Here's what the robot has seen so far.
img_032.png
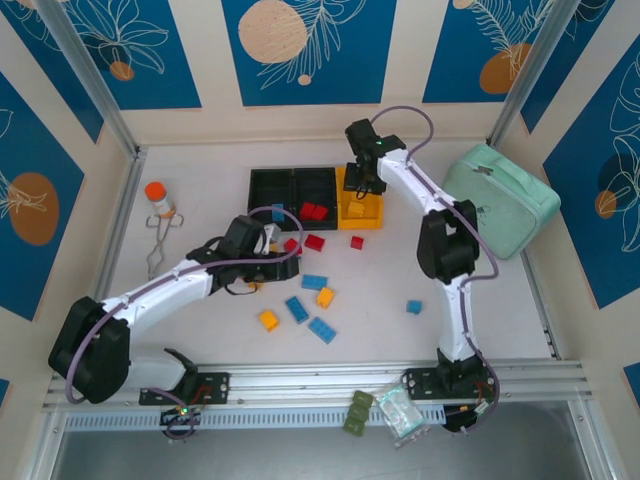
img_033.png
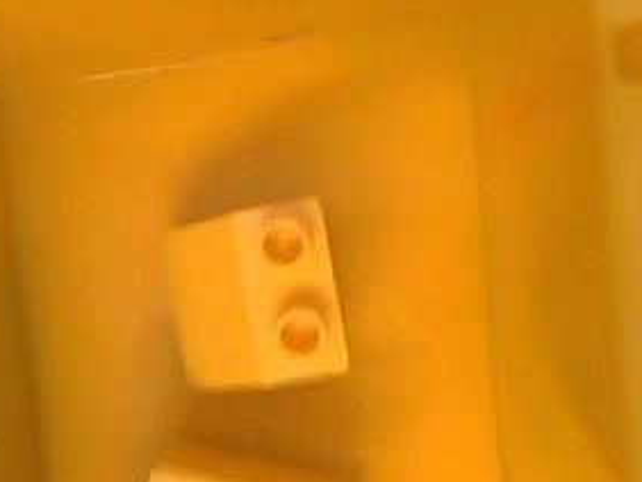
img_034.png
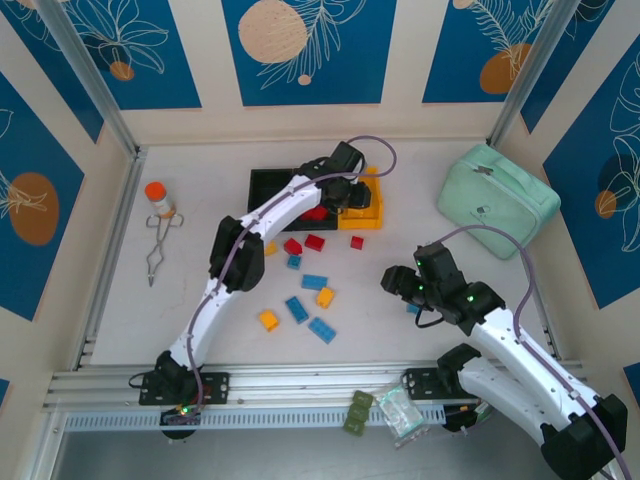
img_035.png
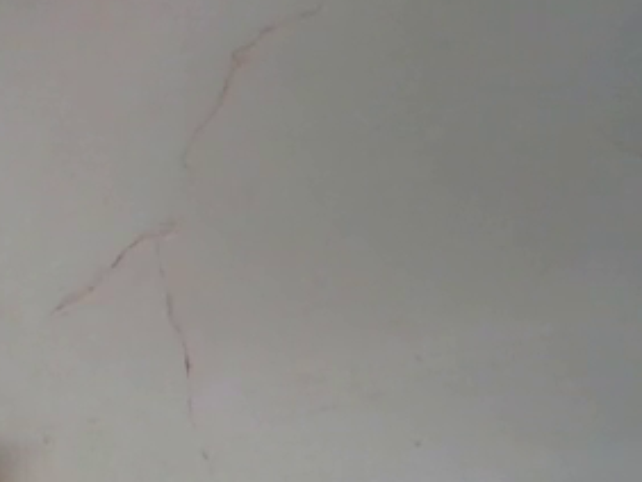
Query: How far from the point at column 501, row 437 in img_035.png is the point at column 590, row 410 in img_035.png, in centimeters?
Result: Roughly 1.8cm.
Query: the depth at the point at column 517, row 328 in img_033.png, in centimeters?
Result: Somewhere near 16.8cm.
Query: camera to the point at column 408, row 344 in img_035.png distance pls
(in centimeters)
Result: It's roughly 19.7cm from the lens.
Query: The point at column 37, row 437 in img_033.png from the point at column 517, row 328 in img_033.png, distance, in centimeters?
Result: Estimated: 10.1cm.
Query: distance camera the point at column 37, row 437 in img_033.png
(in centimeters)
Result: 18.4cm.
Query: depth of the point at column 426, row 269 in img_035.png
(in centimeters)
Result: 19.7cm from the camera.
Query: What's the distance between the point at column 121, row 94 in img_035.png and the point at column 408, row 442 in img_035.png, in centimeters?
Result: ~11.6cm
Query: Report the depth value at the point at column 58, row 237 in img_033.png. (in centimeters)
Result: 18.8cm or so.
